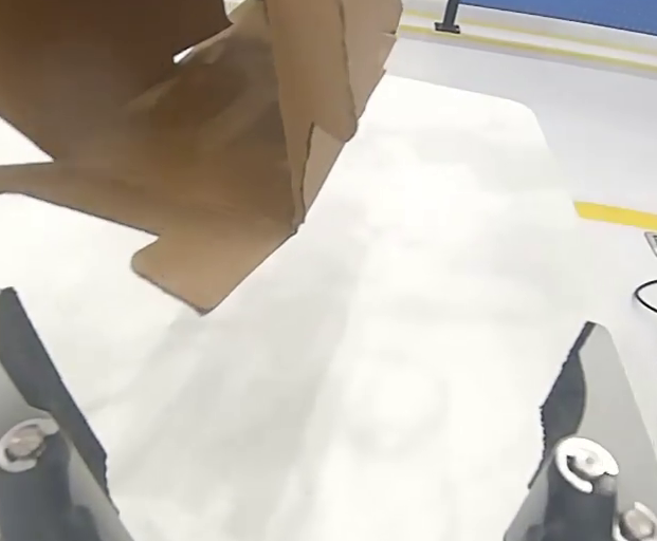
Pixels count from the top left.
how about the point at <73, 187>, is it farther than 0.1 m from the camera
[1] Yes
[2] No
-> 1
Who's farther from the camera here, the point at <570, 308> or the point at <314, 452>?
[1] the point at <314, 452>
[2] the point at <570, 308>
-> 2
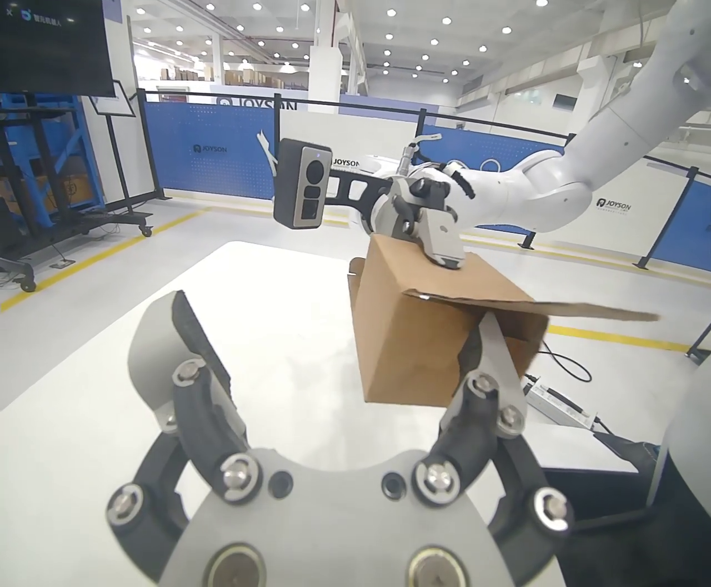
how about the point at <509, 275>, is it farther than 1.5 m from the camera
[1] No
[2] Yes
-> 2
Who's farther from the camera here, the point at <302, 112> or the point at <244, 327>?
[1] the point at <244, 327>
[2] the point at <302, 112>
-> 2
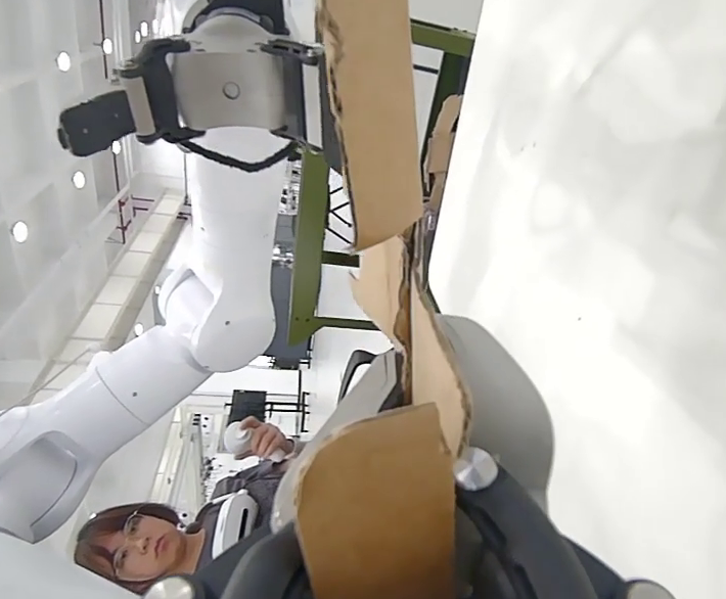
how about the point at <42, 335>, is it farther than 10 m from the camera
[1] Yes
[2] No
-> 2
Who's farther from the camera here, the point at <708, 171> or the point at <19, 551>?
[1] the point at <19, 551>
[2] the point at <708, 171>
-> 1
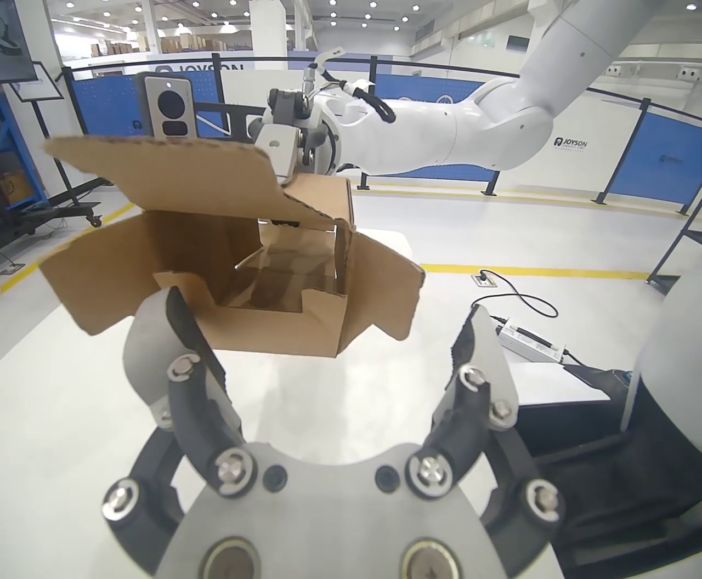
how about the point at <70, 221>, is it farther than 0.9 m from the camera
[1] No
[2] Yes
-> 2
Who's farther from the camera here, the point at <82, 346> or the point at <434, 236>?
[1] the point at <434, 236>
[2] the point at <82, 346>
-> 1
